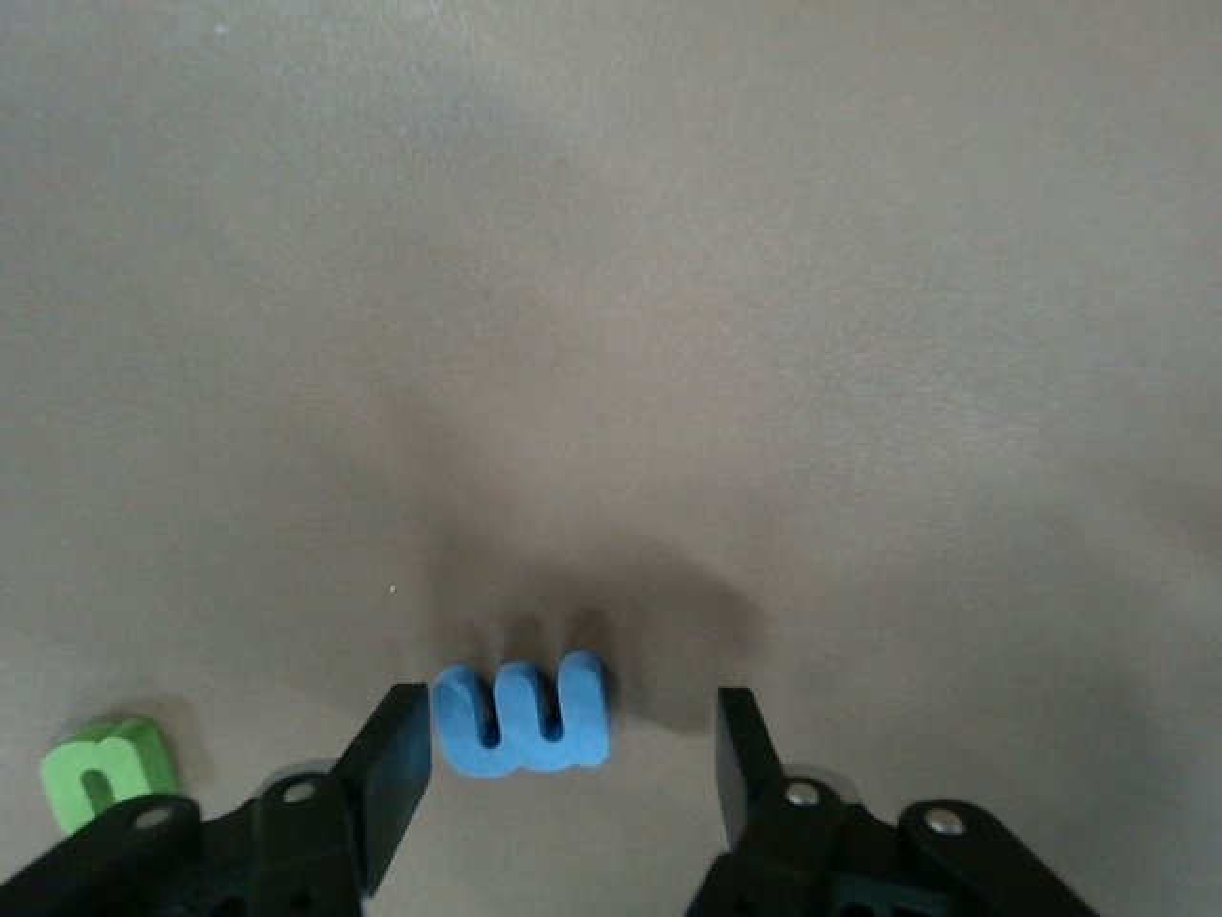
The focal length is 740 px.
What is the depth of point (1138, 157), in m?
0.14
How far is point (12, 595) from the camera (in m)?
0.16
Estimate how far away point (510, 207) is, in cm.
14.1
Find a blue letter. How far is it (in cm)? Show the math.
Location: (520, 713)
Edge pixels: (435, 726), (608, 707)
Size in pixels = √((608 − 435)² + (726 − 707)²) = 174 px
Physical size ≈ 3.7 cm
Depth = focal length × physical size ÷ size in pixels = 740 × 3.7 ÷ 174 = 15.7 cm
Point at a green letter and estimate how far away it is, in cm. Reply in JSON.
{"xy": [113, 770], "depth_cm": 16.2}
